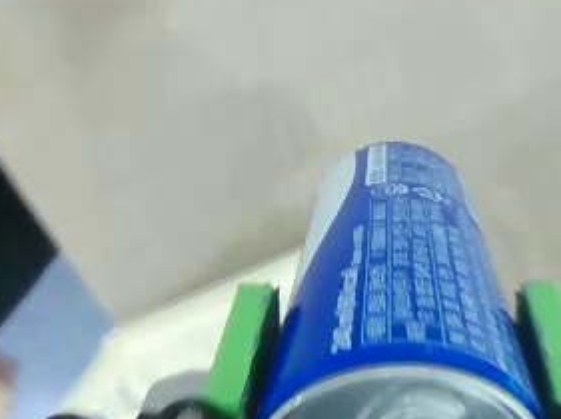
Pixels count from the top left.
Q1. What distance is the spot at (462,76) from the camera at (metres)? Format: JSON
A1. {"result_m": 0.375}

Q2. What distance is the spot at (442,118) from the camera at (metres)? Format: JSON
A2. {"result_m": 0.387}

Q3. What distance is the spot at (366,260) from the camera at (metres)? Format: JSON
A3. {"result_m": 0.134}

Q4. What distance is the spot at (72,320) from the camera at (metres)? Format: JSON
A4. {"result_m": 1.662}

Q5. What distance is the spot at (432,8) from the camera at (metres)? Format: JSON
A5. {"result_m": 0.363}

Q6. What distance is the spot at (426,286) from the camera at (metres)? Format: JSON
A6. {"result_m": 0.123}

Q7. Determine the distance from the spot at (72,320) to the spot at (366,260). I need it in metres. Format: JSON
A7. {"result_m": 1.630}

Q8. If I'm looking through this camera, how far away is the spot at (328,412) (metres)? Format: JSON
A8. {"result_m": 0.104}

